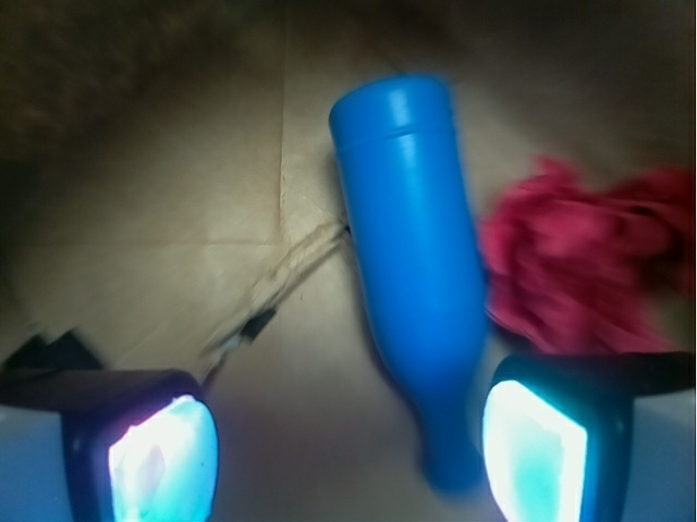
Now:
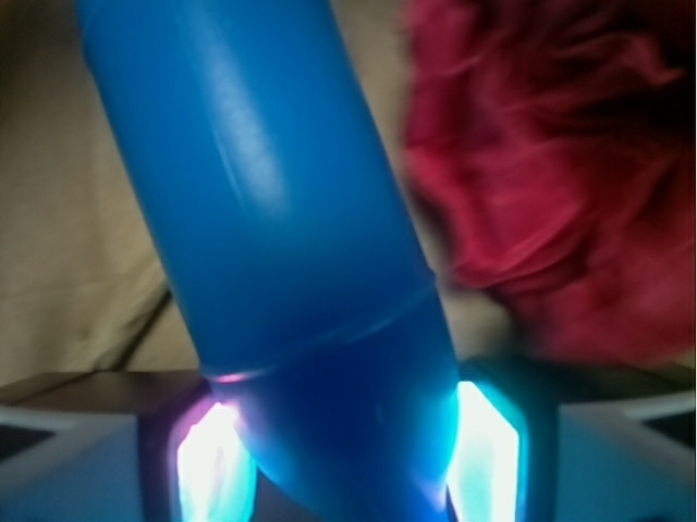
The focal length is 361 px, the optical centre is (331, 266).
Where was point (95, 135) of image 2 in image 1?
[281, 152]
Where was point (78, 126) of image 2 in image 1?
[269, 143]
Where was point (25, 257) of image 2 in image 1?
[221, 219]
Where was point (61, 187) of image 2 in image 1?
[254, 180]
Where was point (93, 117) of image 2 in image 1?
[280, 140]
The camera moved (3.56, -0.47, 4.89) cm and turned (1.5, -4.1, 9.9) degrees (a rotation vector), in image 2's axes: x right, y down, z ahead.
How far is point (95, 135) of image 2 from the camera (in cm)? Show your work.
Same point in image 1: (281, 152)
Lens distortion: too large to triangulate
Depth by eye ~ 7.2 cm
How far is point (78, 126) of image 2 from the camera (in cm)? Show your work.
Same point in image 1: (269, 143)
Lens distortion: too large to triangulate
Depth by eye ~ 7.3 cm
